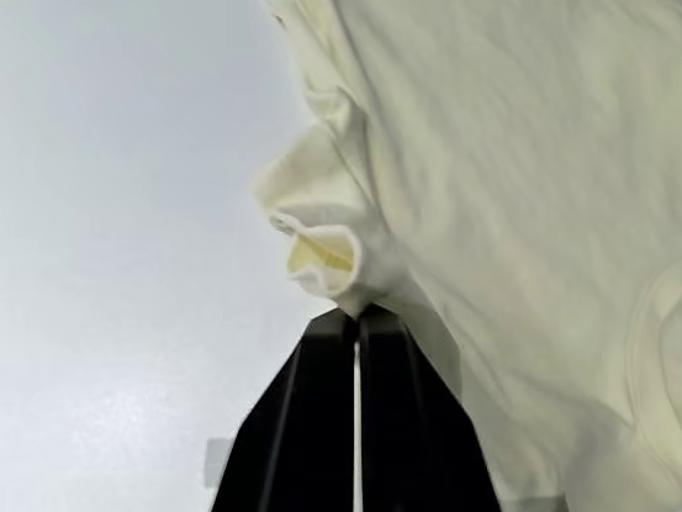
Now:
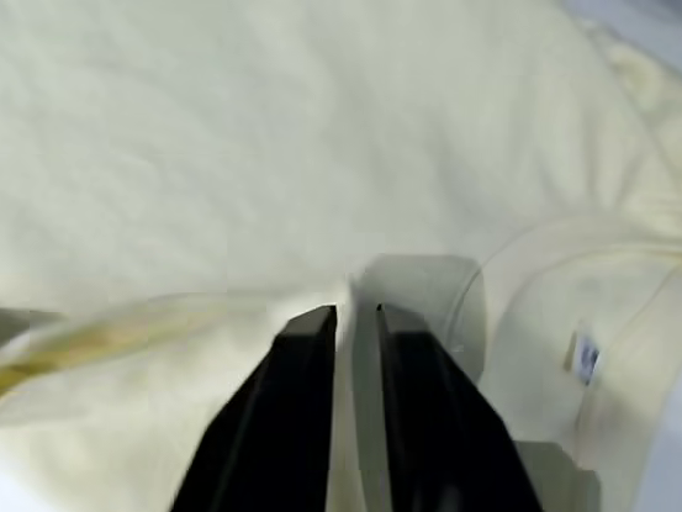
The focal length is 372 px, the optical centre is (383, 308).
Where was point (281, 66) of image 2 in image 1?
[604, 74]
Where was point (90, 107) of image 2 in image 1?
[493, 49]
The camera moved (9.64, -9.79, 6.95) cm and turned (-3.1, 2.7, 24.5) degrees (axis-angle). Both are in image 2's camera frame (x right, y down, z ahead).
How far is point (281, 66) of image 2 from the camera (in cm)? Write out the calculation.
Same point in image 1: (604, 74)
Lens distortion: small
Corrected for the turn = (604, 74) rotated by (3.1, -2.7, -24.5) degrees = (468, -19)
Disparity in x = 468 - 281 = 187 px
Pixels from centre = 468 - 383 = 85 px
Depth = (focal length · move right - pixels from centre · move ahead) / disparity = (372 · 9.64 - 85 · 6.95) / 187 = (3586.08 - 590.75) / 187 = 2995.33 / 187 = 16.0 cm
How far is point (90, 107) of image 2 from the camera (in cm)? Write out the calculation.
Same point in image 1: (493, 49)
Lens distortion: small
Corrected for the turn = (493, 49) rotated by (3.1, -2.7, -24.5) degrees = (354, 0)
Disparity in x = 354 - 90 = 264 px
Pixels from centre = 354 - 383 = -29 px
Depth = (focal length · move right - pixels from centre · move ahead) / disparity = (372 · 9.64 - (-29) · 6.95) / 264 = (3586.08 - (-201.55)) / 264 = 3787.63 / 264 = 14.3 cm
